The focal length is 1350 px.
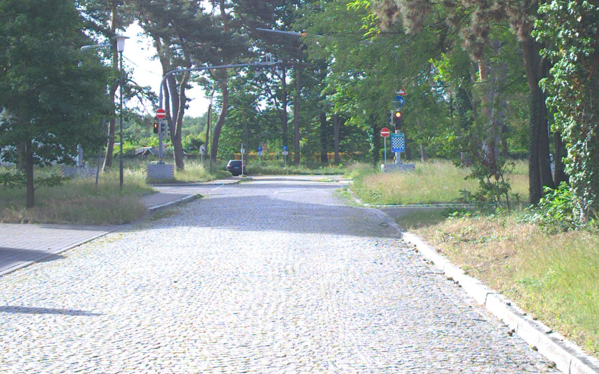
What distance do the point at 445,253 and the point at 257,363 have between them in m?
10.3

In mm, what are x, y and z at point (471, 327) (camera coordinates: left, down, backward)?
(-1577, 1283, -12344)

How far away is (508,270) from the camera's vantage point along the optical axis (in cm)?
1544

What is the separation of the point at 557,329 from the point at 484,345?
2.33ft

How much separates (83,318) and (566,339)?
455 centimetres

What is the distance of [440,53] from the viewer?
2893 cm

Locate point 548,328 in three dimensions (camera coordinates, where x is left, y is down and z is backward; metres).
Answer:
(-2.12, 1.20, -11.48)

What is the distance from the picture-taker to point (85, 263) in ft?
64.5

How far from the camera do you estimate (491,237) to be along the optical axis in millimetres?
21226

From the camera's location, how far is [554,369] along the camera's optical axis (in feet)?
33.1

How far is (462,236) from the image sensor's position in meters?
21.4

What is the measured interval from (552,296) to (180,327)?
356cm

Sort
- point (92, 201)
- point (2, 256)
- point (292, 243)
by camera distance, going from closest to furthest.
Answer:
point (2, 256)
point (292, 243)
point (92, 201)

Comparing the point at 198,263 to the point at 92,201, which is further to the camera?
the point at 92,201

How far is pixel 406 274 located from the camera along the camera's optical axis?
57.6 ft

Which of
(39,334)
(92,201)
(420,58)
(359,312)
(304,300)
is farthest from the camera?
(92,201)

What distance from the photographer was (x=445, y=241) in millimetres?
21717

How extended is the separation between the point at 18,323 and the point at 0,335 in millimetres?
866

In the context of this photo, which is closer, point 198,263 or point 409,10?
point 198,263

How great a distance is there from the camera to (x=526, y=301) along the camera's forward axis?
13422 millimetres

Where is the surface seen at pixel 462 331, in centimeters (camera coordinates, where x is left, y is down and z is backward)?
(-145, 128, -1198)

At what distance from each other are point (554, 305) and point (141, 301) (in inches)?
172

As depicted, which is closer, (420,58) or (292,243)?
(292,243)
